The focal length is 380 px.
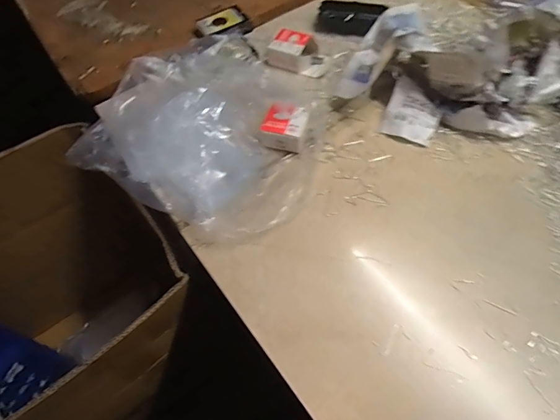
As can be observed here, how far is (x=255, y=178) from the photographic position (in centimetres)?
47.9

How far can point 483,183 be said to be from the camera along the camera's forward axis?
0.457 m

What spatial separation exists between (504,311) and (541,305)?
37mm

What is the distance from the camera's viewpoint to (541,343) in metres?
0.358

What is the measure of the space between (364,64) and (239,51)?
0.179 metres

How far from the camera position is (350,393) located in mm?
353

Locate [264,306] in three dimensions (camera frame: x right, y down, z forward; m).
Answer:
(-0.016, 0.100, 0.395)

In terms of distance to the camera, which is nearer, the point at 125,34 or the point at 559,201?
the point at 559,201

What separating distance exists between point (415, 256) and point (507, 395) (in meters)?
0.146

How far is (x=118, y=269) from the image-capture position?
0.843 m

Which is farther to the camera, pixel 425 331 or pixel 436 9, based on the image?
pixel 436 9

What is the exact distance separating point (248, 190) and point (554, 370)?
353 millimetres

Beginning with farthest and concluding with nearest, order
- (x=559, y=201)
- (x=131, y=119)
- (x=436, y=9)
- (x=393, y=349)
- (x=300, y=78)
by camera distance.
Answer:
(x=436, y=9), (x=300, y=78), (x=131, y=119), (x=559, y=201), (x=393, y=349)

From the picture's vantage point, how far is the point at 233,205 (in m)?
0.458

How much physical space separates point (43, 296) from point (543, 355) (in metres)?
0.815

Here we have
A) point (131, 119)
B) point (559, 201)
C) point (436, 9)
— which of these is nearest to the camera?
point (559, 201)

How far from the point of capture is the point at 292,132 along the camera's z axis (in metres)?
0.477

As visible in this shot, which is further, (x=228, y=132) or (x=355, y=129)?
(x=355, y=129)

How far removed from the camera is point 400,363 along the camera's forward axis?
359 mm

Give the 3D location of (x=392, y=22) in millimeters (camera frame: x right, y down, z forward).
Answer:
(146, -243, 499)

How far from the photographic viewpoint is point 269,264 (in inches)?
16.40

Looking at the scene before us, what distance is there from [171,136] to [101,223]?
1.222 feet

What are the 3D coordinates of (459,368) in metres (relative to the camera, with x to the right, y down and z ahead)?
(0.164, 0.145, 0.351)
